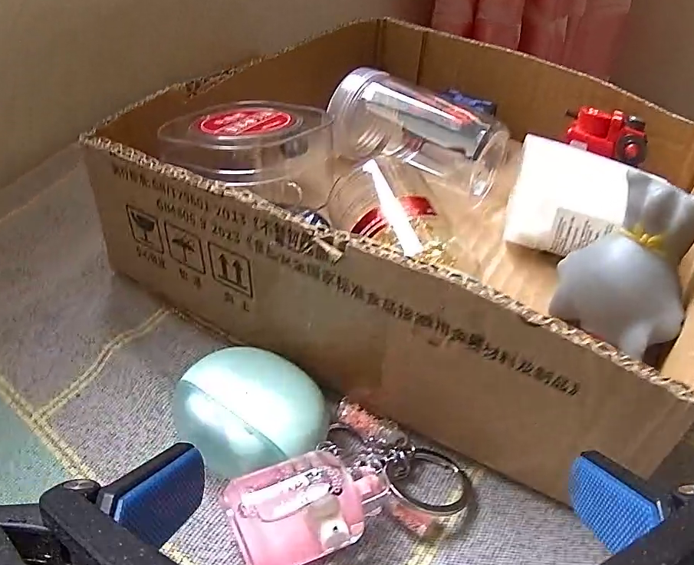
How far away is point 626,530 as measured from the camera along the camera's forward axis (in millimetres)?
94

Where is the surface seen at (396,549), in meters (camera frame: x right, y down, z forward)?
(0.016, 0.090, 0.179)

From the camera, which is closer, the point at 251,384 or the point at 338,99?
the point at 251,384

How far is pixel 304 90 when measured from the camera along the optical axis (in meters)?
0.347

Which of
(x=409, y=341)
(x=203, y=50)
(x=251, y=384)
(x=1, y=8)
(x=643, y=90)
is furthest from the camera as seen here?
(x=643, y=90)

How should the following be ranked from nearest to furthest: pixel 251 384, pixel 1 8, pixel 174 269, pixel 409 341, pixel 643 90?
pixel 409 341 → pixel 251 384 → pixel 174 269 → pixel 1 8 → pixel 643 90

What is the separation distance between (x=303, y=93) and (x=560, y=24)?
545 mm

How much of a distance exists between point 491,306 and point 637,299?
8.6 centimetres

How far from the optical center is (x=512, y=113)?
1.206ft

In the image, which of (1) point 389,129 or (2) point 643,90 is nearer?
(1) point 389,129

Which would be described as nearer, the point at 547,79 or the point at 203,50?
the point at 547,79

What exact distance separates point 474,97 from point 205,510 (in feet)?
0.956

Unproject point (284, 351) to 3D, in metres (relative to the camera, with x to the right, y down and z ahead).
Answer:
(-0.025, 0.027, 0.224)

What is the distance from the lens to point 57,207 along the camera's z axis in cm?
31.3

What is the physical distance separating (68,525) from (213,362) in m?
0.140

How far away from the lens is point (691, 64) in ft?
3.419

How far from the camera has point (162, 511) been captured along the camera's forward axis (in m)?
0.104

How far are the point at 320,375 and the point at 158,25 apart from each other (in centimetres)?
33.3

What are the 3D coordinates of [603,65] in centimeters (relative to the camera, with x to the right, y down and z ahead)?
(45.9, -40.5, 91.9)

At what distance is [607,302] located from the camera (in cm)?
20.8

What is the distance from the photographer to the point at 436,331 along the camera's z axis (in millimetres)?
171

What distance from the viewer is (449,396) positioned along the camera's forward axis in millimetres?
184

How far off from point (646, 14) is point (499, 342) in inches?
49.01
